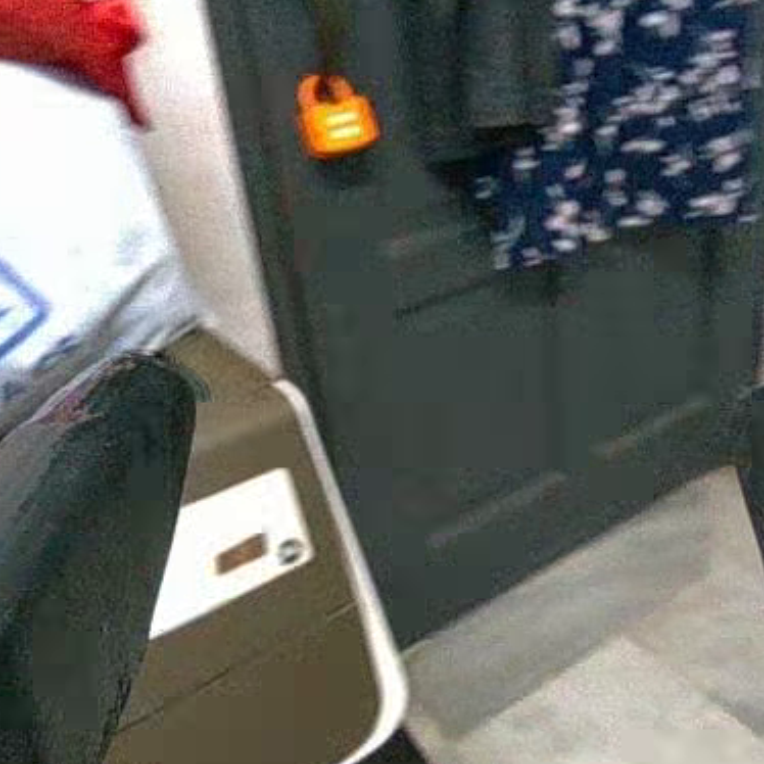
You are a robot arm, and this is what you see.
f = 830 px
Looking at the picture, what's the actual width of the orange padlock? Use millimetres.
Approx. 76 mm
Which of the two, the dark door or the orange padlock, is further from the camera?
The dark door
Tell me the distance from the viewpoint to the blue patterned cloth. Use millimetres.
Approx. 955 mm
